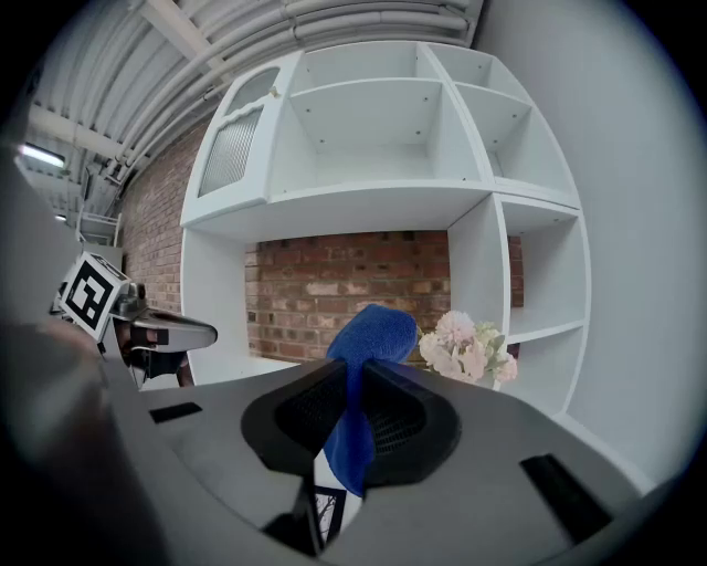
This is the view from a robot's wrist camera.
(1) The blue cloth located at (372, 335) — depth? Use cm. Just the number.
Solution: 11.0
(2) The point at (491, 284) — depth? Use cm. Just the number.
Solution: 25.4
(3) The point at (432, 165) — depth? Use cm. Just the number.
Solution: 43.7
(4) The point at (204, 207) — depth? Use cm. Just the number.
Solution: 29.1
(5) The point at (352, 238) — depth? Use cm. Just the number.
Solution: 57.3
(6) The point at (482, 262) — depth? Use cm. Just the number.
Solution: 28.0
